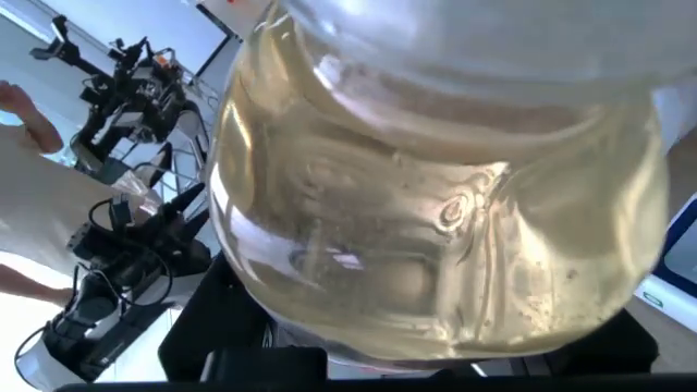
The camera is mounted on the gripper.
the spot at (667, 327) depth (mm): 340
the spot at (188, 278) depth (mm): 613
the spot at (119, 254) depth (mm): 579
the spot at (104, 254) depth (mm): 569
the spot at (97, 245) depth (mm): 561
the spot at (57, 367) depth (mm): 587
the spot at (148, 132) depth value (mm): 1707
